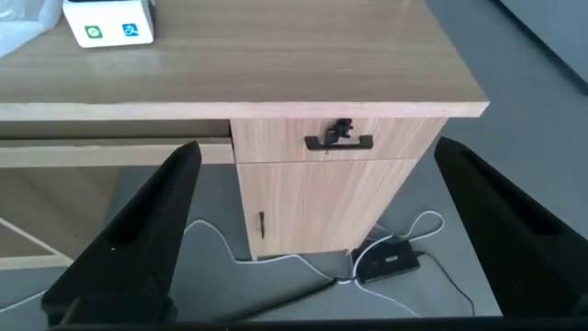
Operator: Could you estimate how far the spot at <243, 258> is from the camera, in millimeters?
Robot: 923 mm
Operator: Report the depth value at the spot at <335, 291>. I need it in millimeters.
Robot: 918 mm
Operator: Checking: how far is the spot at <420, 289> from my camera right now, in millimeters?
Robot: 951 mm
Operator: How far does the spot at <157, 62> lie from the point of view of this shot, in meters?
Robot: 0.404 m
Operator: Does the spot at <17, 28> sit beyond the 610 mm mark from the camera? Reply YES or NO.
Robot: NO
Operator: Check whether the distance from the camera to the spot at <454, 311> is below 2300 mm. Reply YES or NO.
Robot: YES
